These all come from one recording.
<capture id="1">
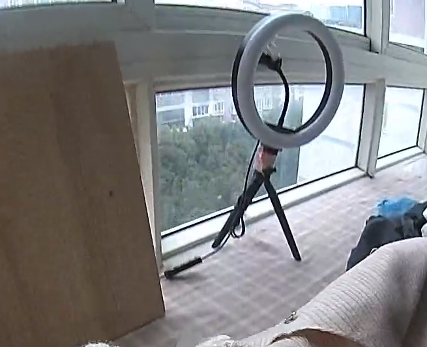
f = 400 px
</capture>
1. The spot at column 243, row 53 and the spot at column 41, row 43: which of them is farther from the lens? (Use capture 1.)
The spot at column 243, row 53 sits farther back.
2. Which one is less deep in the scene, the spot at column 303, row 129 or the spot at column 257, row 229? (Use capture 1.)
The nearer one is the spot at column 303, row 129.
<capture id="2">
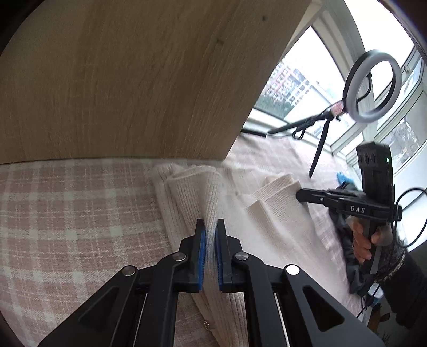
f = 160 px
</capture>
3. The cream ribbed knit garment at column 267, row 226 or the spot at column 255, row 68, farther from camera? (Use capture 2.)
That would be the cream ribbed knit garment at column 267, row 226.
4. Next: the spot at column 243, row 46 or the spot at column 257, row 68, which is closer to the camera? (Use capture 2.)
The spot at column 243, row 46 is the nearer one.
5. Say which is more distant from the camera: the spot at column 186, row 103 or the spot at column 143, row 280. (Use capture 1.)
The spot at column 186, row 103 is more distant.
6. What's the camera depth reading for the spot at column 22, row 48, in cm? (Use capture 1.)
The spot at column 22, row 48 sits about 44.2 cm away.
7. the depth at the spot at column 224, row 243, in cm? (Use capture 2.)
Close to 8.8 cm.
